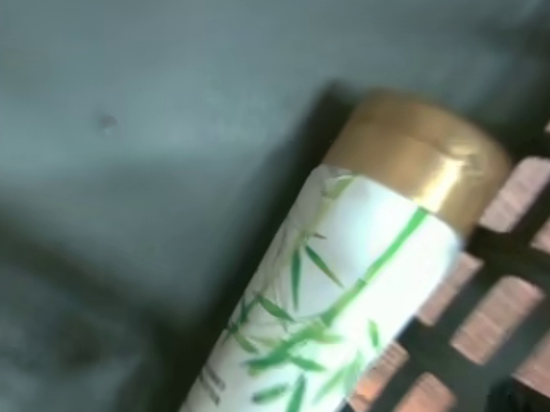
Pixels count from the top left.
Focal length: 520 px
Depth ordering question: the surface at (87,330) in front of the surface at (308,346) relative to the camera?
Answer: No.
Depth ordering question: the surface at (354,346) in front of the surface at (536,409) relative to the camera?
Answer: No.
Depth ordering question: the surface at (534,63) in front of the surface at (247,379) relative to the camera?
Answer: No.
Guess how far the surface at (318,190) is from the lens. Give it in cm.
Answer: 14.7 cm.
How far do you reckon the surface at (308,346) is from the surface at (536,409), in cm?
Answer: 6.1 cm.
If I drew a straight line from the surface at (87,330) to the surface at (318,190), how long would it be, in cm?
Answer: 9.6 cm.
